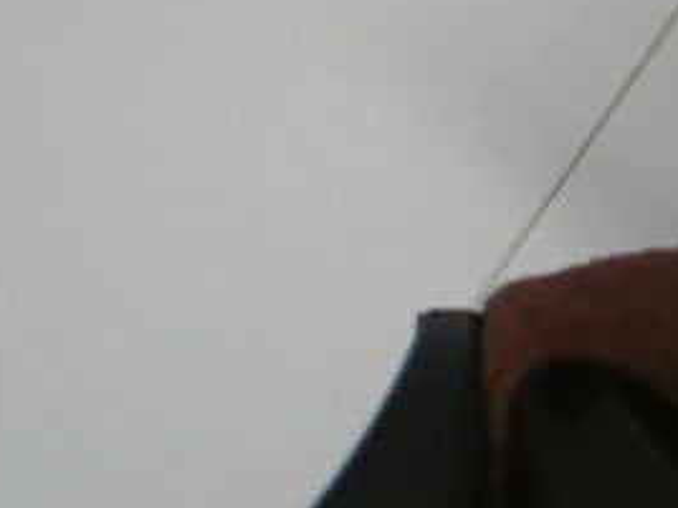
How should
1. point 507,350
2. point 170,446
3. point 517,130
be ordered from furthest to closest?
point 170,446 > point 517,130 > point 507,350

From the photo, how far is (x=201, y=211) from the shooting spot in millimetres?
655

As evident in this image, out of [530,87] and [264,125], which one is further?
[264,125]

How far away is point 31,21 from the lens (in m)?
0.786

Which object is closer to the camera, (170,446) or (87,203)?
(170,446)

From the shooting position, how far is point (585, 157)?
530 mm

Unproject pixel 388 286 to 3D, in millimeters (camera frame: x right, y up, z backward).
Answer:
(22, -15, -573)

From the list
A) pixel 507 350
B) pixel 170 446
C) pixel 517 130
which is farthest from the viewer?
pixel 170 446

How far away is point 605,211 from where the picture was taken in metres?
0.517

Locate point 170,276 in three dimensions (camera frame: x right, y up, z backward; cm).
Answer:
(-8.4, -1.0, -65.4)

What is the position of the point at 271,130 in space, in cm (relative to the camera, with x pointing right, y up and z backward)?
(-3.4, 6.3, -64.2)

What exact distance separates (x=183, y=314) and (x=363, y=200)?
0.112m

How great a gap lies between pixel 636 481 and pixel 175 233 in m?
0.583

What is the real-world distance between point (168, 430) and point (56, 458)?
71 mm

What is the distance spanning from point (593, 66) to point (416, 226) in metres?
0.109

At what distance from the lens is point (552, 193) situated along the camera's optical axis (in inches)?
21.07

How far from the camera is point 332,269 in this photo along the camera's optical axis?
0.595 metres

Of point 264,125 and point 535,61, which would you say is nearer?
point 535,61

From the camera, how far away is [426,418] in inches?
3.81

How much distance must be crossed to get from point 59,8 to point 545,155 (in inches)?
14.38

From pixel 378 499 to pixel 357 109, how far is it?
0.532 meters

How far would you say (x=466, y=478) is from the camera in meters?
0.091

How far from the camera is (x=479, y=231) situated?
0.552 metres
